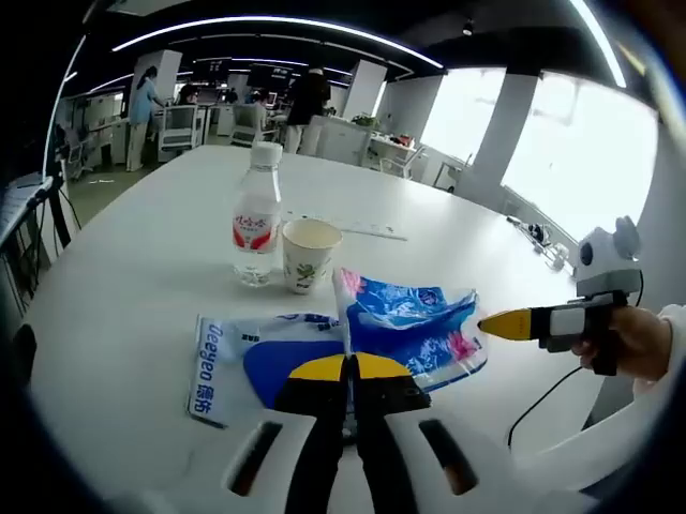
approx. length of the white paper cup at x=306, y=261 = 9 cm
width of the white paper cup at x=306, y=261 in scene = 5 cm
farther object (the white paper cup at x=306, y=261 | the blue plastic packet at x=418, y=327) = The white paper cup
